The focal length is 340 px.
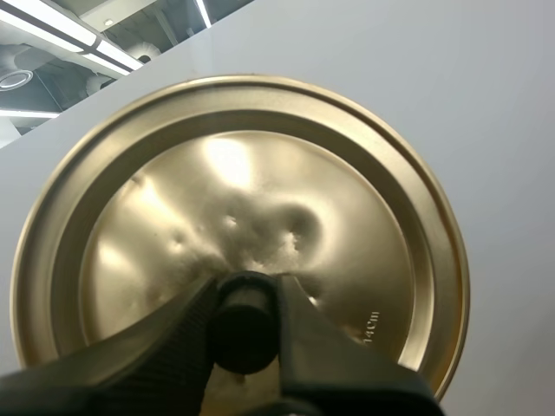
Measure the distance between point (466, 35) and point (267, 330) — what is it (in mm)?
433

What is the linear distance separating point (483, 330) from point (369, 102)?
32.6 centimetres

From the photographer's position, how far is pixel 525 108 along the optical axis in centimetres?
38.7

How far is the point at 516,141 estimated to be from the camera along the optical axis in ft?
1.274

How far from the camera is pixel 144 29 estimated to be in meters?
1.397

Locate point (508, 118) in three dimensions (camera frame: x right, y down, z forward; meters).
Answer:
(0.261, -0.103, 0.388)

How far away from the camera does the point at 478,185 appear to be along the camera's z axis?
39.1 centimetres

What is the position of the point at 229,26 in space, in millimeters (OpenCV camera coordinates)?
(-65, -216, 400)

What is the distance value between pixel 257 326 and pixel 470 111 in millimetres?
389

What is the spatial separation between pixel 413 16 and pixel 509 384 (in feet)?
1.622

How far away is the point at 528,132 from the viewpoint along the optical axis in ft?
1.272

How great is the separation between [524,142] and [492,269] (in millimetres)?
155

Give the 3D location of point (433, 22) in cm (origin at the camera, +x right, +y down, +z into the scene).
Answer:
(17.7, -22.0, 39.5)

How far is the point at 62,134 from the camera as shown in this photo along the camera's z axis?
39.5 centimetres

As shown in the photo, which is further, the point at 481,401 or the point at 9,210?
the point at 481,401

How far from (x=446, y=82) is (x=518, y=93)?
84mm

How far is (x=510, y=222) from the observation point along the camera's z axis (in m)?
0.398

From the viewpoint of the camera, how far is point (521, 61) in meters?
0.389

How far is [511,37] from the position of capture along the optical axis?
0.391m

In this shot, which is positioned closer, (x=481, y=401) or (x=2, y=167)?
(x=2, y=167)
